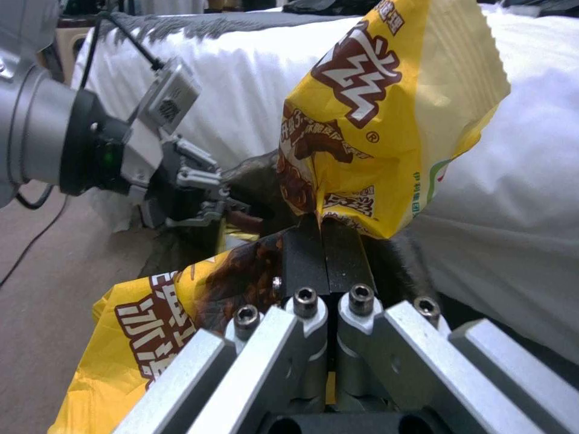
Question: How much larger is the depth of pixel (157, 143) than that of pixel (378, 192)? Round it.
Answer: 5 in

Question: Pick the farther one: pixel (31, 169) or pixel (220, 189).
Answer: pixel (220, 189)

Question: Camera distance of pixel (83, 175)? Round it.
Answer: 9 in

